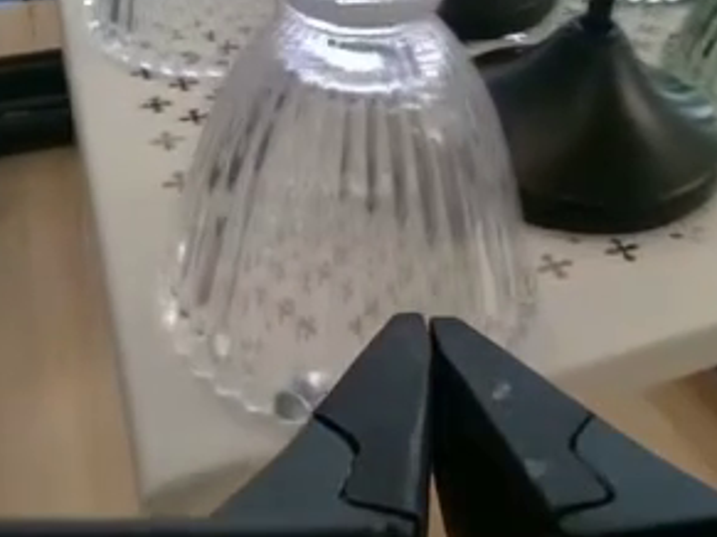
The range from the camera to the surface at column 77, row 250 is 14.7 inches.
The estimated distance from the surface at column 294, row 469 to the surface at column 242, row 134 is 3.1 inches.
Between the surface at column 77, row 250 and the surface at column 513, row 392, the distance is 12.9 inches.
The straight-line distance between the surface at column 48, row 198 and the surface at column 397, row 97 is 12.5 inches.
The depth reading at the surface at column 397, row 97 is 5.0 inches.
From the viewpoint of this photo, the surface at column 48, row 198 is 15.7 inches away.
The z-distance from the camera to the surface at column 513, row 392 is 3.2 inches.
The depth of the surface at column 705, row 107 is 7.1 inches.
